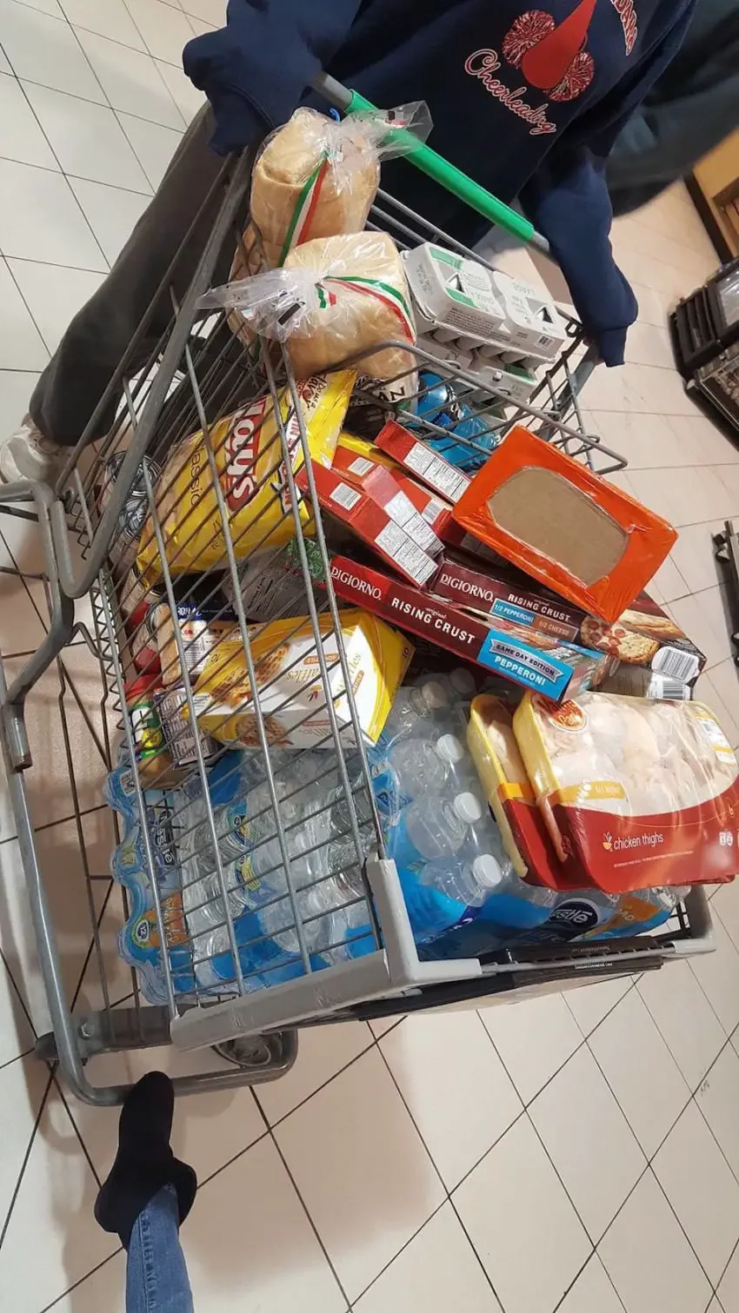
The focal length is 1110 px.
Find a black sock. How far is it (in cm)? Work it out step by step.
Position in the image: (143, 1159)
Edge pixels: (126, 1248), (160, 1071)
Apparent span = √((160 − 126)² + (1248 − 1071)²) = 180 px
Actual span ≈ 23.9 cm
Depth = focal length × actual span / apparent span = 1110 × 23.9 / 180 = 147.4 cm
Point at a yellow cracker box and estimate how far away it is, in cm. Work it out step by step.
Position in the image: (302, 680)
Edge pixels: (197, 704), (412, 654)
Apparent span = √((412 − 197)² + (704 − 654)²) = 221 px
Actual span ≈ 24.7 cm
Depth = focal length × actual span / apparent span = 1110 × 24.7 / 221 = 124.1 cm
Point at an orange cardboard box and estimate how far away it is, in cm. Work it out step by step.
Position in the image: (564, 524)
Edge pixels: (481, 472), (651, 577)
Apparent span = √((651 − 481)² + (577 − 472)²) = 200 px
Actual span ≈ 22.4 cm
Depth = focal length × actual span / apparent span = 1110 × 22.4 / 200 = 124.3 cm
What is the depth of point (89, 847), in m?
1.773
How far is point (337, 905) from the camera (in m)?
1.274
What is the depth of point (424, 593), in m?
1.227
